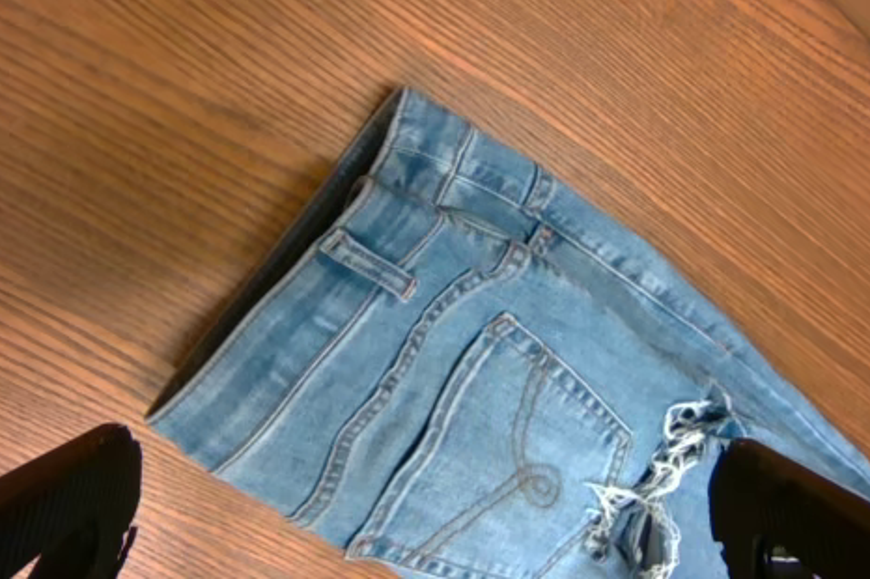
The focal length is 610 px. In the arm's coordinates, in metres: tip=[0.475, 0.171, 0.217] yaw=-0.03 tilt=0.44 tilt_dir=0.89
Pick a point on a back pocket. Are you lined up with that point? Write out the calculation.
Back pocket: at (512, 439)
Spot straight below the gripper: (315, 272)
Error right in the image ≈ 0.106 m
Error up in the image ≈ -0.098 m
Image right, in the arm's axes = (cos(yaw), sin(yaw)) = (cos(-0.03), sin(-0.03)) = (1.000, -0.030)
Image up, in the arm's axes = (-sin(yaw), cos(yaw)) = (0.030, 1.000)
Move = error right × image right + error up × image up = 0.106 × (1.000, -0.030) + (-0.098) × (0.030, 1.000) = (0.103, -0.101) m
New position = tip + move = (0.475, 0.171) + (0.103, -0.101) = (0.578, 0.070) m
Distance to move = √(0.103² + (-0.101)²) = 0.144 m
Lined up (within 0.02 m)? 0.144 ≥ 0.02, so no
